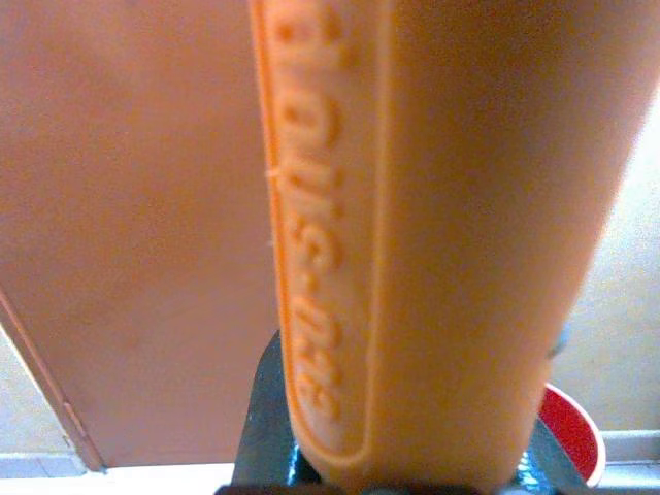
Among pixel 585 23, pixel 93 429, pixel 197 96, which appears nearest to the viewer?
pixel 585 23

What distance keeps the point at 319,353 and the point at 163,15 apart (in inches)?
22.61

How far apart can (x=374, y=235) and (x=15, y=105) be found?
71.1 cm

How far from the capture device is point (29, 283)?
72.7cm

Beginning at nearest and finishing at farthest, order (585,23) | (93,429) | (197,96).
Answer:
1. (585,23)
2. (197,96)
3. (93,429)

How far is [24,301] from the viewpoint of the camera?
749 millimetres

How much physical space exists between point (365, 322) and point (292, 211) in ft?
0.060

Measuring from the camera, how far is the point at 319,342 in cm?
6.3

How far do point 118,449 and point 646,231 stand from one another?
1136 millimetres

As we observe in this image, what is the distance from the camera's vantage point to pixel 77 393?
85.6 cm

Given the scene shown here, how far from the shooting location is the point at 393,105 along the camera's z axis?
0.144ft

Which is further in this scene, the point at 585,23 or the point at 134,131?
the point at 134,131

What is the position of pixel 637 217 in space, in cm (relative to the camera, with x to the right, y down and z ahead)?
(46.1, -4.9, 62.8)

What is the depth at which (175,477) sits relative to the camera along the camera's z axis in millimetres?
930

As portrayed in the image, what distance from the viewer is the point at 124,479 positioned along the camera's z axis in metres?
0.938

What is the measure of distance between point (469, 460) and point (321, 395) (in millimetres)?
24

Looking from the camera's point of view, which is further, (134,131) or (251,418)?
(134,131)

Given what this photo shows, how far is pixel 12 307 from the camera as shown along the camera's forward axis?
75.6 centimetres

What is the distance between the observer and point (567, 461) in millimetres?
67

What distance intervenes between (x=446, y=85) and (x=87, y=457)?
1175 mm

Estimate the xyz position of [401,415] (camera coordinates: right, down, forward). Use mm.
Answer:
(10, 24, 61)

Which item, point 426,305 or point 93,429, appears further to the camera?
point 93,429

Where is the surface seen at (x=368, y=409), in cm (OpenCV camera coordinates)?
(0.5, 2.4, 6.2)
